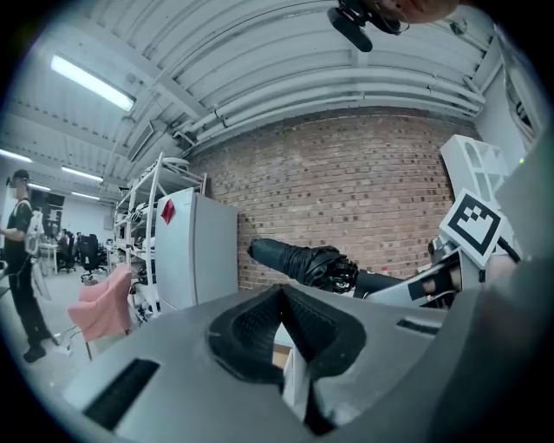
> What's the camera's distance to the point at (247,266)?
124.0 cm.
> what's the real distance the point at (203,123) to the point at (383,199)
201.3 cm.
> Can you tell if the point at (383,199) is more than 50 cm away from the camera? Write 1 for yes and 0 for no.
1
> Is the point at (188,112) in front of the point at (372,187), as seen from the camera? Write 1 for yes and 0 for no.
0
